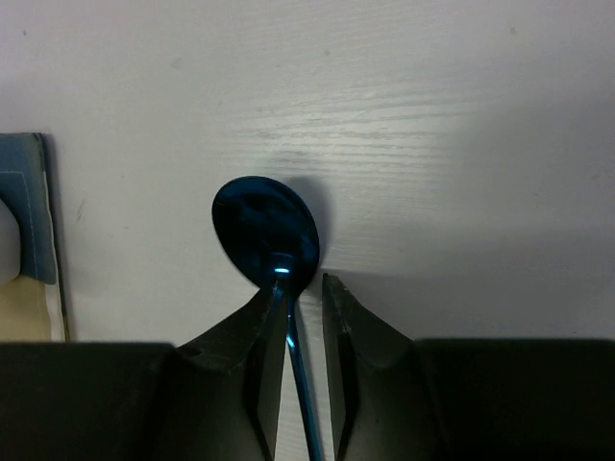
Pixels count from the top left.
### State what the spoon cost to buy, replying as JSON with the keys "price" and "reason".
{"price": null, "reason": "The photo doesn't show what the spoon cost, so I can't tell."}

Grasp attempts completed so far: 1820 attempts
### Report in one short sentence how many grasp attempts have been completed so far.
1820 grasp attempts have been completed so far.

### camera to the spot at pixel (314, 54) distance pls
13.8 cm.

### which of the spot at pixel (509, 269) and the spot at pixel (241, 163) does the camera see from farther away
The spot at pixel (241, 163).

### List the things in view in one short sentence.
There is a dark blue spoon on a pale tabletop, black gripper fingers, and part of a blue and tan item with a whitish object at the left edge.

### What's the camera depth reading for the spot at pixel (273, 99)?
14.7 cm.

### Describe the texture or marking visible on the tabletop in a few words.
Faint wood-grain streaks

### Along the viewing direction, how far away is the spoon at (266, 231)?
14.2 cm.

